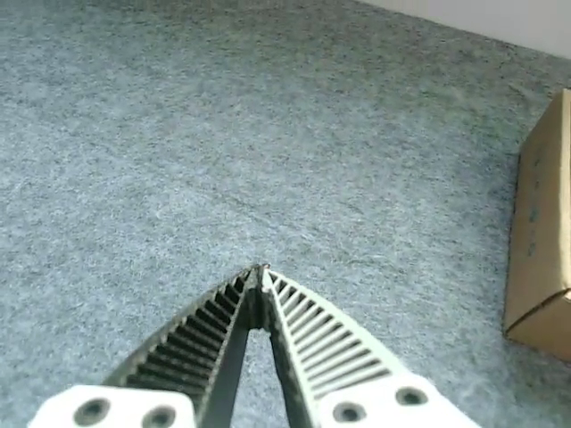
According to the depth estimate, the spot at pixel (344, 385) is 8.3 centimetres from the camera.
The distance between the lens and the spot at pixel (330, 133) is 29.8 centimetres.
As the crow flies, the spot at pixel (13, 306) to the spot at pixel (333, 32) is 34.0 centimetres.
